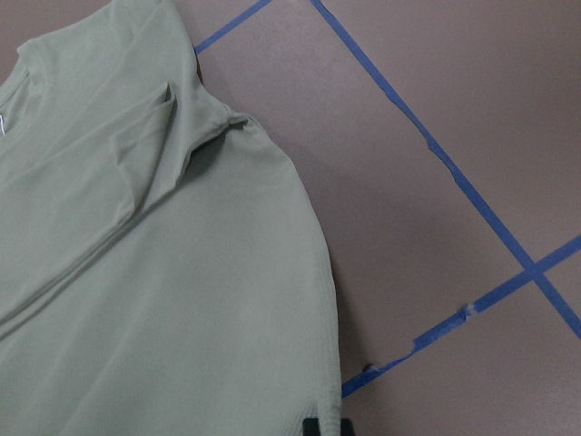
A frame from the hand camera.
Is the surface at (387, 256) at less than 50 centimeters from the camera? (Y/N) Y.
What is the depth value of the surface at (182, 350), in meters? 0.397 meters.
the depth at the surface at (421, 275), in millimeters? 364 millimeters.
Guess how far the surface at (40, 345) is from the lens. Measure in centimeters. 44.1 centimeters.
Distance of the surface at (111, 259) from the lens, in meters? 0.443 meters.
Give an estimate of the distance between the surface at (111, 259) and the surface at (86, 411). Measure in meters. 0.148 meters.
